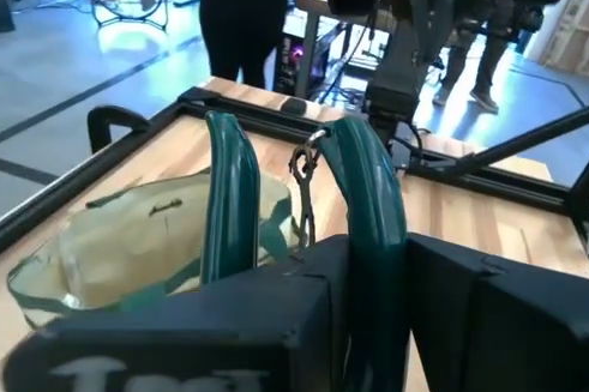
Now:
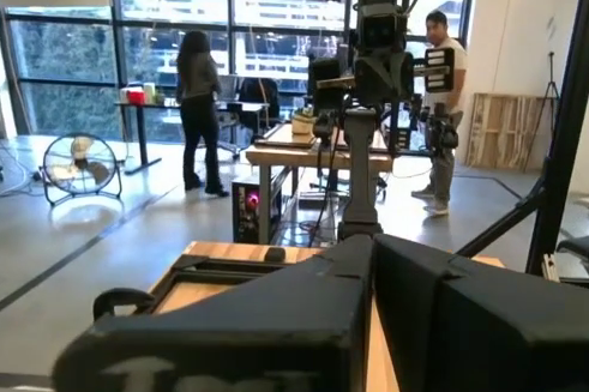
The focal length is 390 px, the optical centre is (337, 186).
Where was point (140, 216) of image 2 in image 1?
[185, 52]
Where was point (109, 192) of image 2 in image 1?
[155, 22]
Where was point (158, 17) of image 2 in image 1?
out of view
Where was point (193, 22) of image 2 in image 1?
out of view
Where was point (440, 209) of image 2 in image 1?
[491, 105]
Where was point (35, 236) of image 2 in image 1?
[82, 55]
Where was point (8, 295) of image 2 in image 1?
[56, 106]
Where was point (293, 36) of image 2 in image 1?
out of view
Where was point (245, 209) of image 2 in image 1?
[287, 63]
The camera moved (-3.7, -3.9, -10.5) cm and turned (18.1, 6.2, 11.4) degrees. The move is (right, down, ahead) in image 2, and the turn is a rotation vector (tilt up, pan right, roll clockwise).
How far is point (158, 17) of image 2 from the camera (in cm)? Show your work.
Match in image 1: out of view, so can't triangulate
Estimated depth ≈ 467.7 cm
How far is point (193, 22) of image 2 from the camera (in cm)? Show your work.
Match in image 1: out of view, so can't triangulate
Estimated depth ≈ 471.1 cm
